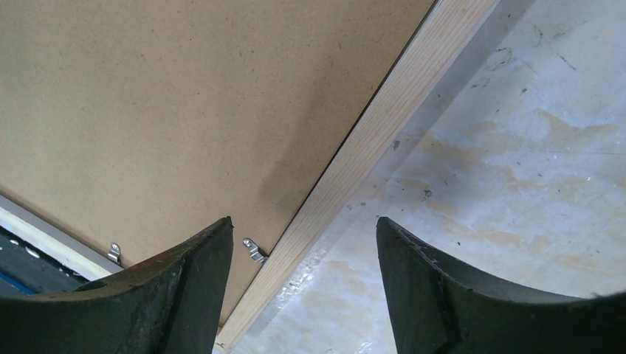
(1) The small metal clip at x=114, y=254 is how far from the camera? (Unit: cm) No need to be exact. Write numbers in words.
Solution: Twenty-three centimetres
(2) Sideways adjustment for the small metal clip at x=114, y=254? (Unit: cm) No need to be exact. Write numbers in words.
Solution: Left by fourteen centimetres
